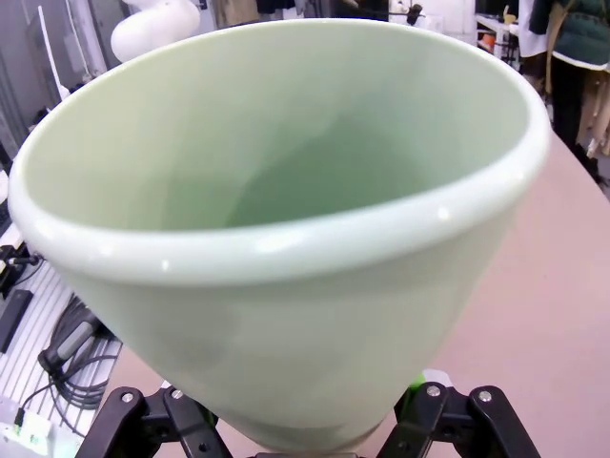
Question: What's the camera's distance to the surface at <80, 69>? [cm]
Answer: 239.1 cm

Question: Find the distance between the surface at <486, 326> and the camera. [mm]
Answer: 271 mm

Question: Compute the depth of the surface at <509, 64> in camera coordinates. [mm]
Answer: 2055 mm

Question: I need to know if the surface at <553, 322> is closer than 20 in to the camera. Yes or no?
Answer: Yes

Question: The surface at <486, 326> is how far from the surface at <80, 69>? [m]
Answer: 3.466 m

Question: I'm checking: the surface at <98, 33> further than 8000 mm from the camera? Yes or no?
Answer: No

